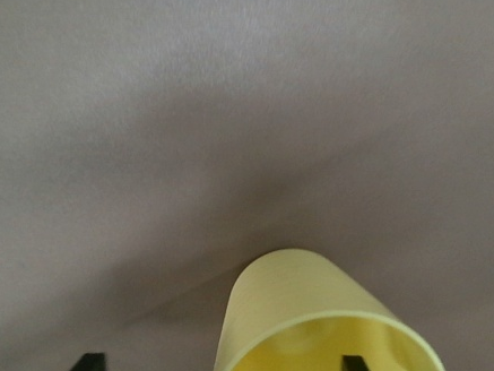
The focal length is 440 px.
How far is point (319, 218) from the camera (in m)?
0.203
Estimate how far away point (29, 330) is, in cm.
20.4
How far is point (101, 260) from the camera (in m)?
0.199
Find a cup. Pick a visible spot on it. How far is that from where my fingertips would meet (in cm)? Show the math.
Where the fingertips would meet: at (224, 366), depth ≈ 16.4 cm
Cup: at (284, 298), depth ≈ 14.4 cm
Ahead = object depth - fingertip depth = 14.4 - 16.4 = -2.0 cm
Right of the fingertips ≈ 2.1 cm
Down from the fingertips ≈ -3.0 cm
Total distance = √(ahead² + right² + down²) = √((-2.0)² + 2.1² + (-3.0)²) = 4.2 cm
